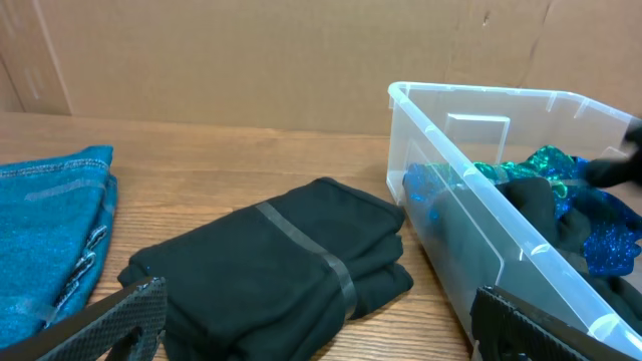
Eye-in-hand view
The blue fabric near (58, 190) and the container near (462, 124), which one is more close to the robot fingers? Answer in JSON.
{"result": "blue fabric"}
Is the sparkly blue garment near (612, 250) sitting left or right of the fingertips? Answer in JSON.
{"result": "right"}
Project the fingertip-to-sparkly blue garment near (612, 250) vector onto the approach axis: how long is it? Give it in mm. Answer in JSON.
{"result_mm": 176}
